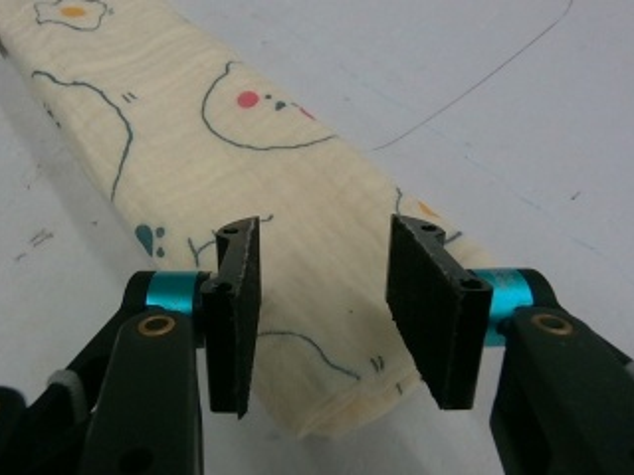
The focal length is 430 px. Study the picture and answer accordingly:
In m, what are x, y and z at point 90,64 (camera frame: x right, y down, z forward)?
(-0.085, -0.065, 0.155)

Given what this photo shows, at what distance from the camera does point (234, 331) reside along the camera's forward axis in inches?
2.69

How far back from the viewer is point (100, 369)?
0.221 feet

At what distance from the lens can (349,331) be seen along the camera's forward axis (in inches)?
3.80

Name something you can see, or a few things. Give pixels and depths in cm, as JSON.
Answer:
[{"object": "cloth", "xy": [209, 149], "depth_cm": 13.7}]

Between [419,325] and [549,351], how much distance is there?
24mm

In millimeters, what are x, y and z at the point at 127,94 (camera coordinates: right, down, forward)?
(-67, -51, 147)

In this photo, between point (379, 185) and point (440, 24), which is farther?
point (440, 24)

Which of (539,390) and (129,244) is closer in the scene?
(539,390)

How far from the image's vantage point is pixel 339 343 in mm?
103

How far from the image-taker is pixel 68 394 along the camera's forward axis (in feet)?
0.202

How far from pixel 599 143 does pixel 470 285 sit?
0.386 ft

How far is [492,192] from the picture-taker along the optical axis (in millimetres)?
149

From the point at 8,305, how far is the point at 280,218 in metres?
0.100

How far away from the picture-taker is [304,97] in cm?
17.4

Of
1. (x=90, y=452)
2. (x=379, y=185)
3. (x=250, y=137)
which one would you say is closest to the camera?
(x=90, y=452)

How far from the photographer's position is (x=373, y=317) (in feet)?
0.308

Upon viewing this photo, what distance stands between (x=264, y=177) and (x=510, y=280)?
7.7cm
